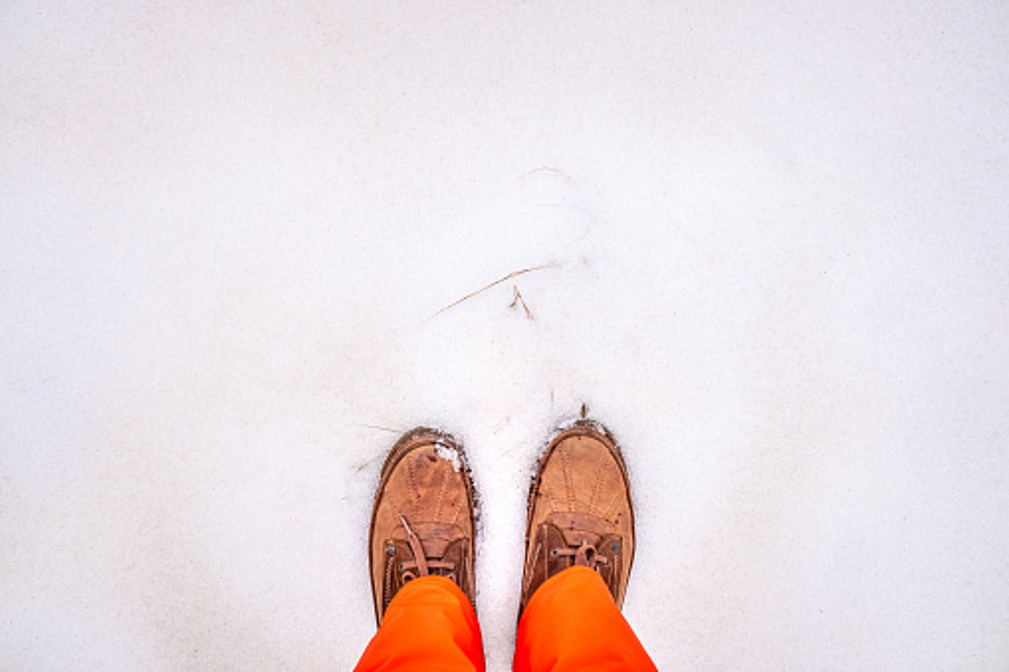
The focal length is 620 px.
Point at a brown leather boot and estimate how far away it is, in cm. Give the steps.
Location: (423, 518)
Endpoints: (379, 623), (435, 431)
Size in pixels = sqrt((435 - 379)^2 + (623 - 431)^2) = 200 px
Real size ≈ 20.5 cm
Distance = focal length * real size / size in pixels = 620 * 20.5 / 200 = 63.5 cm
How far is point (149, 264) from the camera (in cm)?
64.6
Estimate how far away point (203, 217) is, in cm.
64.4
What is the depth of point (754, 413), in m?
0.648
